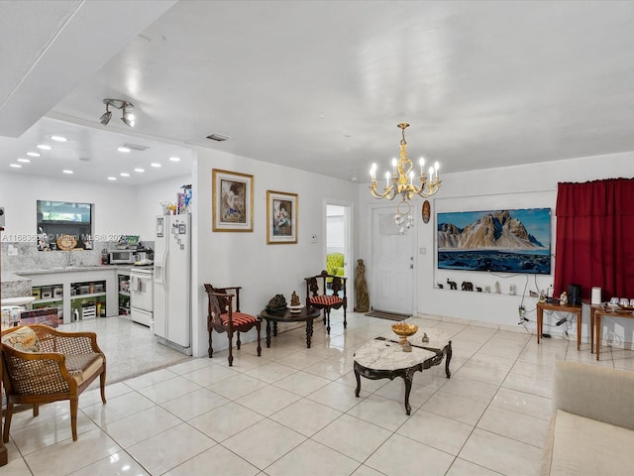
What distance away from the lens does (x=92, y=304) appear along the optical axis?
238 inches

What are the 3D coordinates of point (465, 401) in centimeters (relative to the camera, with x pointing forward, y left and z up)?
(304, -130, -143)

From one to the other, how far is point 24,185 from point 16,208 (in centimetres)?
40

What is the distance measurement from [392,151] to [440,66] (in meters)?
2.14

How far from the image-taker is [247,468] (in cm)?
217

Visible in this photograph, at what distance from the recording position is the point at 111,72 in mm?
2262

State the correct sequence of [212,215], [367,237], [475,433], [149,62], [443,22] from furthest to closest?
[367,237] → [212,215] → [475,433] → [149,62] → [443,22]

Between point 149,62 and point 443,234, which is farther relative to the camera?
point 443,234

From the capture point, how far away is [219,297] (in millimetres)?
3965

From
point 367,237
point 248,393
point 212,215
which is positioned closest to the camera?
point 248,393

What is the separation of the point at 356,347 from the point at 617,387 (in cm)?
286

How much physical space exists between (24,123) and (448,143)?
3.96 m

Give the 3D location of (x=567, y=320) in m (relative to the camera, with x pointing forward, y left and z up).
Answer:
(4.87, -3.52, -1.17)

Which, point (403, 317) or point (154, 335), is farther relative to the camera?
point (403, 317)

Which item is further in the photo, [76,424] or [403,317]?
[403,317]

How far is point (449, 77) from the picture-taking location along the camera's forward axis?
2.37m

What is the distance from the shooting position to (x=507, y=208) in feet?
17.4

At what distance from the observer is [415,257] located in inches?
242

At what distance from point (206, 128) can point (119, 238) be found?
15.3 ft

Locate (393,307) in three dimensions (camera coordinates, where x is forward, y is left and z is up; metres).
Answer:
(6.53, -1.45, -1.32)

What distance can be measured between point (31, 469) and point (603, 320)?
6110 mm

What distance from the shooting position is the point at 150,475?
2100 mm

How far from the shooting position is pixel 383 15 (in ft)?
5.57
